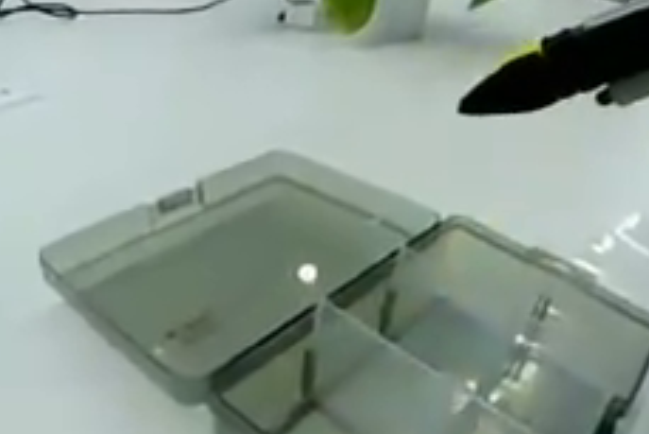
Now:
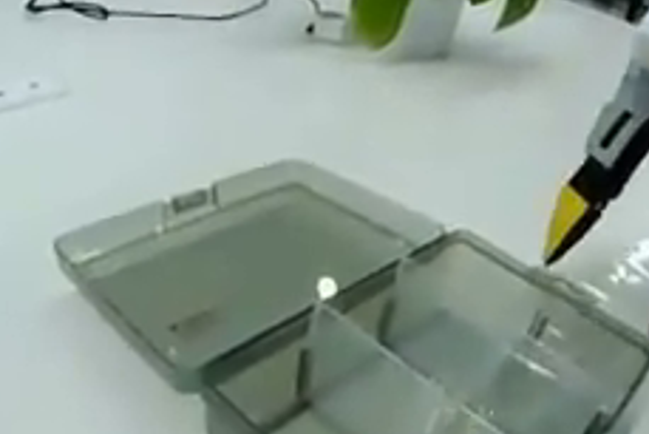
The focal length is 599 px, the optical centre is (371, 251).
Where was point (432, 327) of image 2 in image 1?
[433, 316]
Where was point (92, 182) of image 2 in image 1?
[71, 187]
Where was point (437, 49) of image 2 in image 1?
[412, 31]
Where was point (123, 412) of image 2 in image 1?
[124, 427]
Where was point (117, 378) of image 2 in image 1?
[115, 391]
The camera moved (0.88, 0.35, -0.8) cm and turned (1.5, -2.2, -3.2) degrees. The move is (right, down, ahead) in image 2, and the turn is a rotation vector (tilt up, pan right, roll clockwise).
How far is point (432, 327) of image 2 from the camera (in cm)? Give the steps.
Match in image 1: (433, 316)
Lens distortion: small
Without the rotation = (433, 316) rotated by (-1.5, 2.2, 3.2) degrees = (452, 336)
Shift in x = 452 - 432 = 20 px
Pixels from centre = 452 - 371 = 81 px
Depth = (focal length * move right - pixels from centre * move ahead) / shift = (599 * 0.88 - 81 * (-0.8)) / 20 = (527.12 - (-64.8)) / 20 = 591.92 / 20 = 29.6 cm
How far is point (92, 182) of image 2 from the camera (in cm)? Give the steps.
Match in image 1: (71, 187)
Lens distortion: too large to triangulate
Depth ~ 35.6 cm
